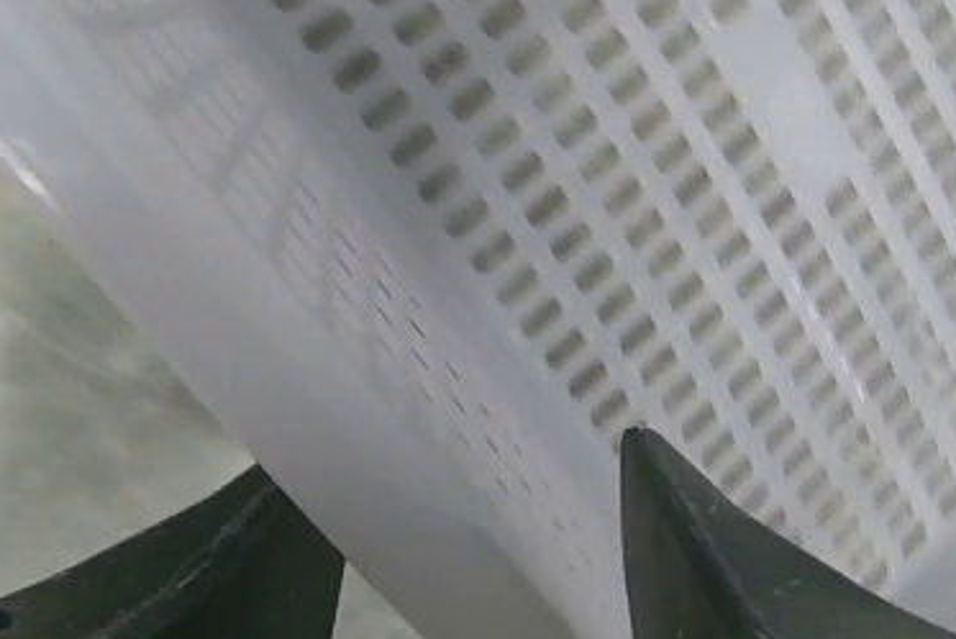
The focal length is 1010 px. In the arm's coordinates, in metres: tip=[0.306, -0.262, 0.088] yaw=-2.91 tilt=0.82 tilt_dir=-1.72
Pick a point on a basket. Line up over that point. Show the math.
Basket: pixel (821, 91)
Where the gripper would land: (383, 372)
Offset right in the image ≈ 0.105 m
Offset up in the image ≈ 0.062 m
Image right, in the arm's axes = (cos(yaw), sin(yaw)) = (cos(-2.91), sin(-2.91)) = (-0.973, -0.230)
Image up, in the arm's axes = (-sin(yaw), cos(yaw)) = (0.230, -0.973)
Move = offset right × image right + offset up × image up = 0.105 × (-0.973, -0.230) + 0.062 × (0.230, -0.973) = (-0.088, -0.084) m
Target = tip + move = (0.306, -0.262) + (-0.088, -0.084) = (0.218, -0.346) m
Length of the move = √((-0.088)² + (-0.084)²) = 0.122 m
Lined up before moving (within 0.02 m)? 0.122 ≥ 0.02, so no
